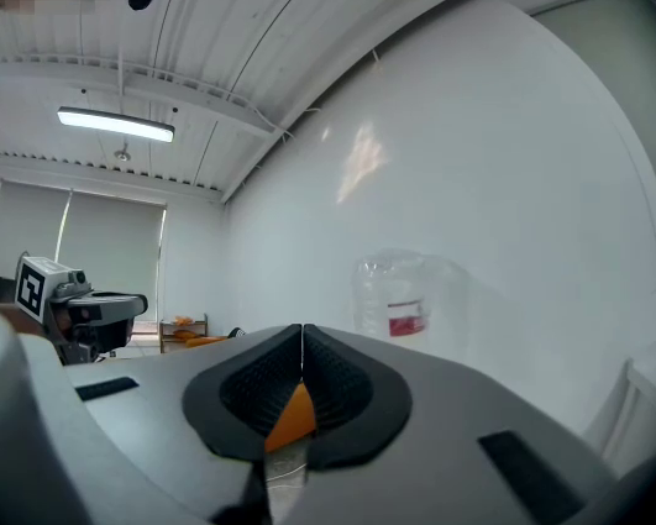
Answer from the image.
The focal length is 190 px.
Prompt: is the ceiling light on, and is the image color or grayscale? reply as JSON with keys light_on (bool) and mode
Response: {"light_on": true, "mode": "color"}

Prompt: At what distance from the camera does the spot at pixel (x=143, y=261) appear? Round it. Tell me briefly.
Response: I'd estimate 190 centimetres.

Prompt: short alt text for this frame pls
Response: Wrist view of gripper facing white wall

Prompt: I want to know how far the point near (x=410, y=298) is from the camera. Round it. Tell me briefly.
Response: Around 52 centimetres.

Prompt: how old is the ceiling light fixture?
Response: Can't tell the fixture's age from a photo.

